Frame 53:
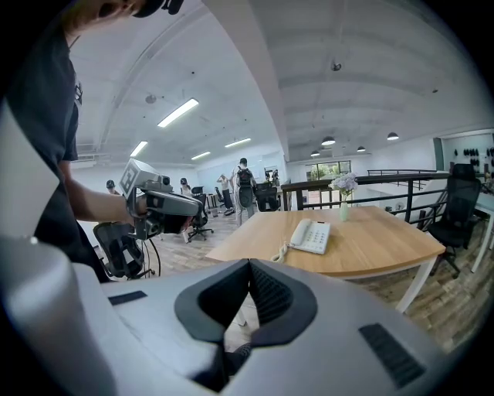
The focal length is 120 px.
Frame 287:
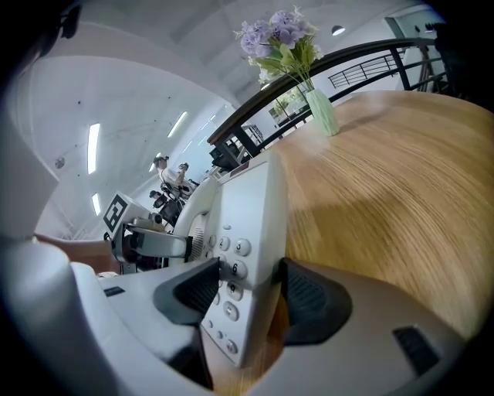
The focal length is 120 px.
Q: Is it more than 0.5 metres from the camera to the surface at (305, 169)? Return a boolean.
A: False
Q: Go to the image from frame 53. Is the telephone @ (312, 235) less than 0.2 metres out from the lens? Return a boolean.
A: False
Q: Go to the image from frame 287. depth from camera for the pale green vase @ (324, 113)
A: About 0.21 metres
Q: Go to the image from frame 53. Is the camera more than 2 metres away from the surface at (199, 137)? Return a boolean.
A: True
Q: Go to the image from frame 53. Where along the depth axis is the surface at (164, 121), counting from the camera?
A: About 2.01 metres
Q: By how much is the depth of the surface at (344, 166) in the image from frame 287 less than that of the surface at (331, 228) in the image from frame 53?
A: 0.45 metres
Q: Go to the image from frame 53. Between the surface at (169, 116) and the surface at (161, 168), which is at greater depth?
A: The surface at (161, 168)
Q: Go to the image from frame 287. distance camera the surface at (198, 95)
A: About 3.11 metres
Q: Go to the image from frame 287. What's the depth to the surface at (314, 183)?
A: About 0.19 metres
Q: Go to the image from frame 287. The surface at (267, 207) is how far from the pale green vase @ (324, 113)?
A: About 0.30 metres
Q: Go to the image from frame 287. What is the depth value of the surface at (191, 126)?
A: About 4.02 metres
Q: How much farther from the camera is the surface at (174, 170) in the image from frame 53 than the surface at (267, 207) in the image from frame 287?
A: 4.91 metres
